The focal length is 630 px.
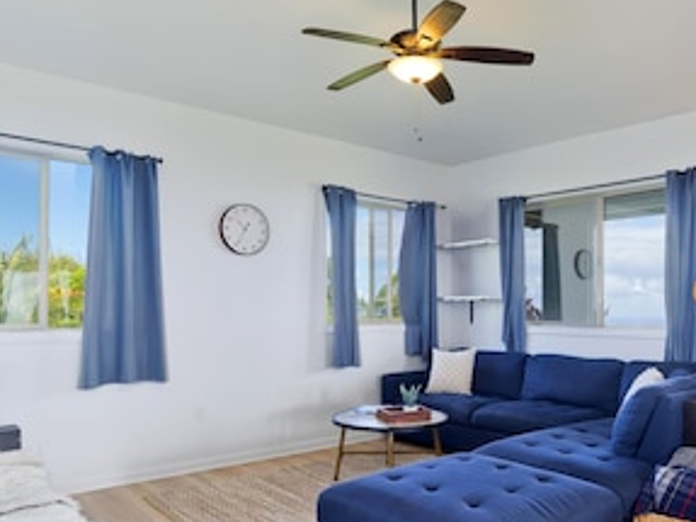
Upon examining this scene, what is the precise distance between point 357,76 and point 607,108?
237 centimetres

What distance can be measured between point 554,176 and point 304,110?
2.26 metres

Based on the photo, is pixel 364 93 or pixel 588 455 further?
pixel 364 93

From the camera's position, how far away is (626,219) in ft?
16.6

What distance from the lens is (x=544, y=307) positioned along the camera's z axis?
5706 millimetres

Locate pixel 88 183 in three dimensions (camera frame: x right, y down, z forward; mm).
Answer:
(-1721, -506, 4706)

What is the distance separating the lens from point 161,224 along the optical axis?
191 inches

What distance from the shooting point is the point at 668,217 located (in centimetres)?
446

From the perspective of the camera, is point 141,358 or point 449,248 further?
point 449,248

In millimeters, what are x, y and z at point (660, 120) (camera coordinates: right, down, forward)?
(2466, -1094, 4698)

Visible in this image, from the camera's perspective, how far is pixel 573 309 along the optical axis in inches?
214

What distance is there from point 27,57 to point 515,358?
4070 mm

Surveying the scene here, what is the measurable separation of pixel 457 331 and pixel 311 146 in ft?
7.81

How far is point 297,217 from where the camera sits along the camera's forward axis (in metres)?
5.49

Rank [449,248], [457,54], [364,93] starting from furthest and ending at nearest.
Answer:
[449,248], [364,93], [457,54]

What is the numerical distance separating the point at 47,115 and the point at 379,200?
2.72m

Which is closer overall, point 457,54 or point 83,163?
point 457,54

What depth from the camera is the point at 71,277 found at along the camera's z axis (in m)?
4.60

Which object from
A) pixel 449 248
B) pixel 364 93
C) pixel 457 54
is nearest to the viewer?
pixel 457 54

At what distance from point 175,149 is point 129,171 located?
41 cm

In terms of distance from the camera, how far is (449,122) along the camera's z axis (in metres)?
5.10

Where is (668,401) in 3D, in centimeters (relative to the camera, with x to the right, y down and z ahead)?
(160, 70, 288)

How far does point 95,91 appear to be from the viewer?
4663 mm
